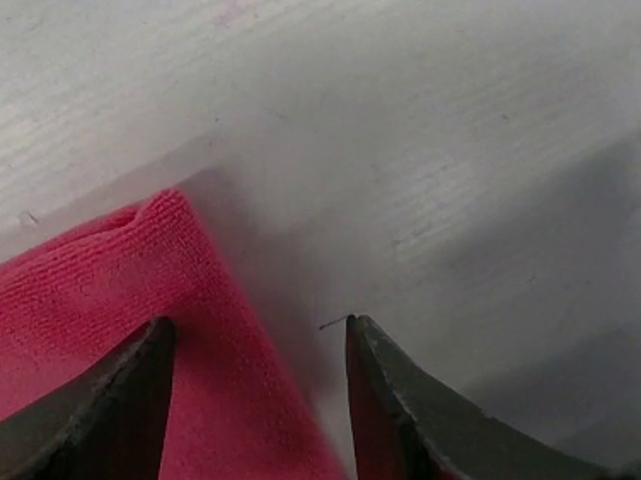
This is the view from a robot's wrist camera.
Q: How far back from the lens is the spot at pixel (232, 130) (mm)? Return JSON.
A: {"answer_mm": 162}
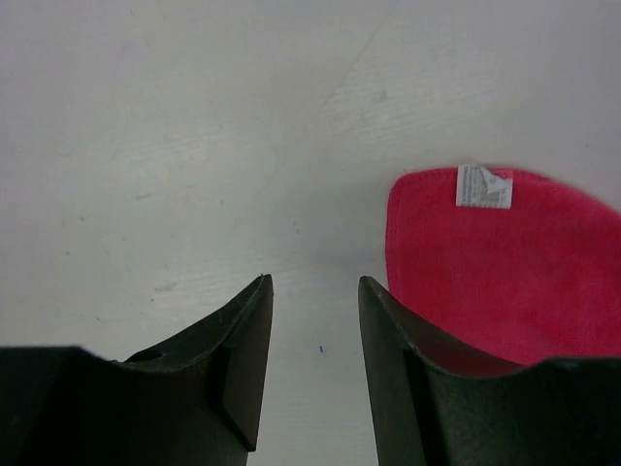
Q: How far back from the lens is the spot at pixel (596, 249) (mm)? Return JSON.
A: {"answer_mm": 181}
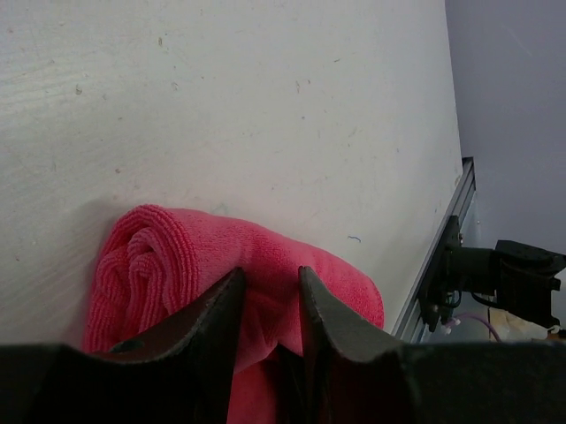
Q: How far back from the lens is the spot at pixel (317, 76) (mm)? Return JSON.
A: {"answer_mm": 247}
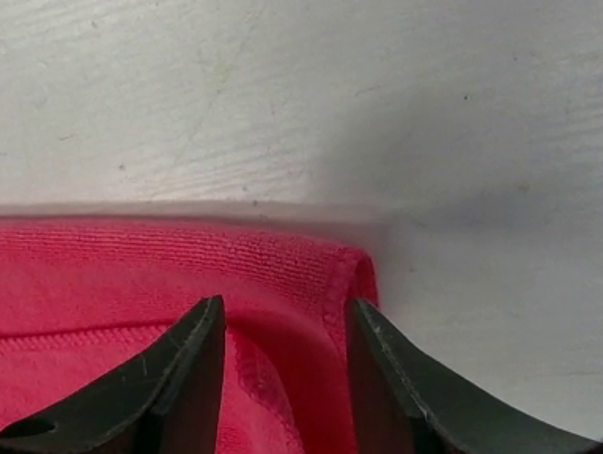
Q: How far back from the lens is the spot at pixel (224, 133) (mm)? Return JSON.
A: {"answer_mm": 176}
